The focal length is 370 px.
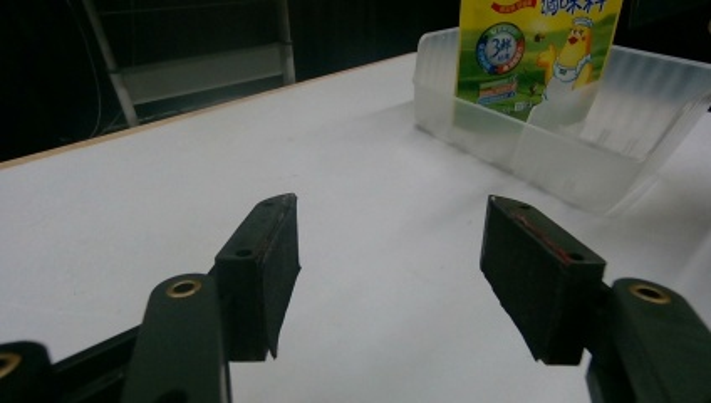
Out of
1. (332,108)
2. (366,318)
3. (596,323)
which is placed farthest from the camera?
(332,108)

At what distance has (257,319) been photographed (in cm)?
7.5

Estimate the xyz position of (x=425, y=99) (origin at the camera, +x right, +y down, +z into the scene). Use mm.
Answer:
(78, -115, 410)

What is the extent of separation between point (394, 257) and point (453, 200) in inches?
3.55

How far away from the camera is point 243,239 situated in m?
0.081

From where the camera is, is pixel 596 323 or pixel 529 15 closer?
pixel 596 323

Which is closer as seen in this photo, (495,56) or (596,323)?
(596,323)

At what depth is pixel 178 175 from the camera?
35.4 cm

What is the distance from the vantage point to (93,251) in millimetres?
278

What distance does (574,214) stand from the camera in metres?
0.316

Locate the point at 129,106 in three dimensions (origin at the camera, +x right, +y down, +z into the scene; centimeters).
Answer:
(-86.6, -36.5, 138.5)

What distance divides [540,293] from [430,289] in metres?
0.179

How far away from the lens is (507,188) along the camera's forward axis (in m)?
0.343

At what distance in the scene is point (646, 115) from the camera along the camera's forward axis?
1.232ft

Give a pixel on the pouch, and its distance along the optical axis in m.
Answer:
(535, 51), 0.340 m

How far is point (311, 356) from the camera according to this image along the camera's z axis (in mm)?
211

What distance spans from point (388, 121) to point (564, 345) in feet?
1.286

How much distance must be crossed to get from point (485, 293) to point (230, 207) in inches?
8.57

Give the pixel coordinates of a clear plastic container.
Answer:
(554, 155)
